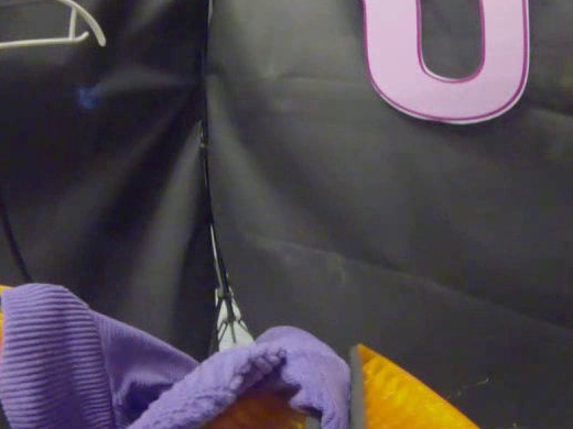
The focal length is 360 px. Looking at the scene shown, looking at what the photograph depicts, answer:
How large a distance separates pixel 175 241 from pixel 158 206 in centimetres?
9.2

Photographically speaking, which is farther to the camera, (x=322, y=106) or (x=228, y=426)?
(x=322, y=106)

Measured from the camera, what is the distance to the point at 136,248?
659 mm

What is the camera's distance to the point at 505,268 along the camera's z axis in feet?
1.494

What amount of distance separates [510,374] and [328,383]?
60.7 cm

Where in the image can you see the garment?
(86, 384)

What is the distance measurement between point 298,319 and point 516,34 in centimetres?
71.8

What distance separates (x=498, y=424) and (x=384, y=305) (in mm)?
428

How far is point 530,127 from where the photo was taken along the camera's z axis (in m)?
0.378

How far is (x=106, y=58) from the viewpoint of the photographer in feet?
1.674

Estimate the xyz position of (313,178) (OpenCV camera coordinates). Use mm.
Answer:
(46, -70, 604)

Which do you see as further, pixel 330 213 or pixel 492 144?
pixel 330 213

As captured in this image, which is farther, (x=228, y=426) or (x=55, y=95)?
(x=55, y=95)

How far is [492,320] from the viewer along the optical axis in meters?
0.486

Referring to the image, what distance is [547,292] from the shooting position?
42.1 centimetres

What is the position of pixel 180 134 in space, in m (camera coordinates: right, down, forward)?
(-0.221, -0.182, 0.681)

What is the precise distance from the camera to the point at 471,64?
401 mm

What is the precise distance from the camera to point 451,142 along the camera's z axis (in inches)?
17.90
